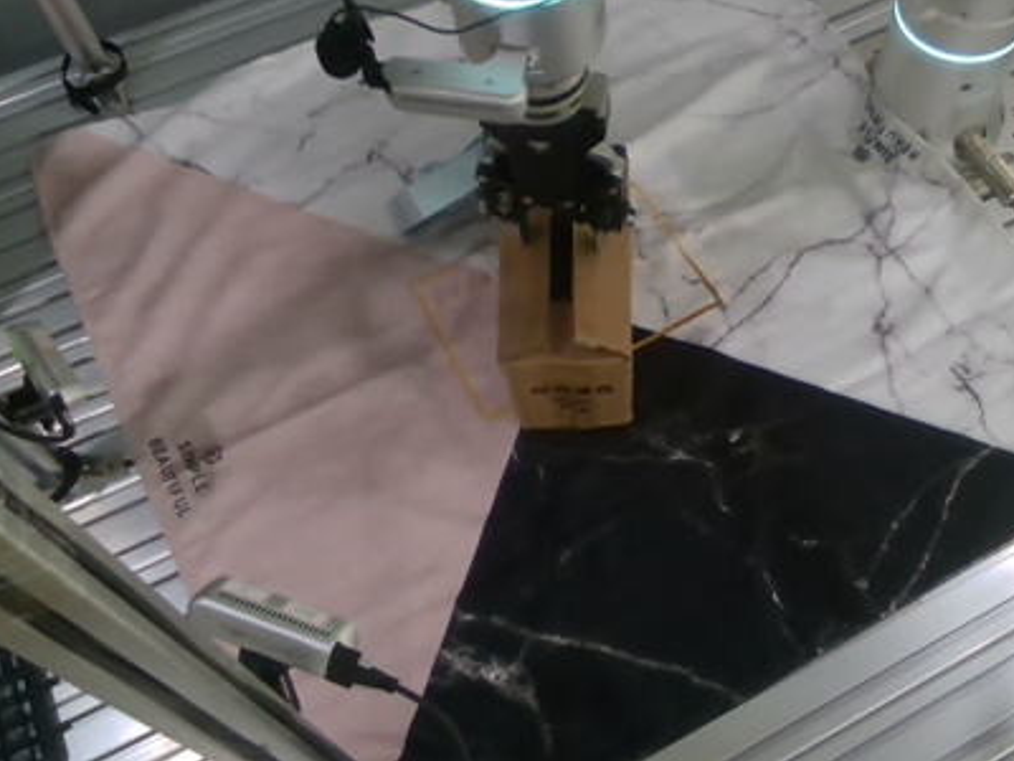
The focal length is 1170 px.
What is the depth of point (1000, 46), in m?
1.08
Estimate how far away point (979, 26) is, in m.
1.04
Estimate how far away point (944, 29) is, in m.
1.06
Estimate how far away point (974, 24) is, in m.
1.04
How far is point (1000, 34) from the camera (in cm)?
105.9
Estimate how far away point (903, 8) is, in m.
1.09
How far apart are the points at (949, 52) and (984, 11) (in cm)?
5.9
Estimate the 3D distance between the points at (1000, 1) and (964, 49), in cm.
6.3
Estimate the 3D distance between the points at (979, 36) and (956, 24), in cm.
2.6
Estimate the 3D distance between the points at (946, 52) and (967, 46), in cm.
1.9
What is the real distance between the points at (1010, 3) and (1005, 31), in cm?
3.9
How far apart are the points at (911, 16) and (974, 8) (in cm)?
6.9
